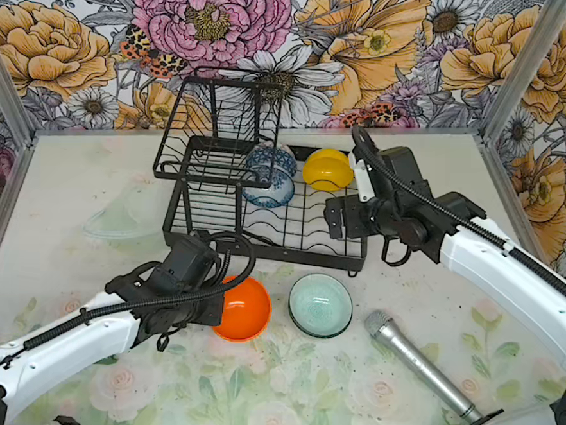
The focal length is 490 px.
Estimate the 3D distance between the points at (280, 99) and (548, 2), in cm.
59.5
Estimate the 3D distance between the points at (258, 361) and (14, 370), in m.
0.505
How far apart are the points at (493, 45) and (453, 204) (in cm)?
67.4
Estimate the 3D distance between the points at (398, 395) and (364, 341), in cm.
10.6
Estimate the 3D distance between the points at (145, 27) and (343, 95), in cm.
49.2
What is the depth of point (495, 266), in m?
0.522
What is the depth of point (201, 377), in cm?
85.9
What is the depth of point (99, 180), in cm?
114.5
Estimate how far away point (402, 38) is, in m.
1.075
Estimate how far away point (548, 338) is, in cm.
48.2
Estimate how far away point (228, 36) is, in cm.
107.0
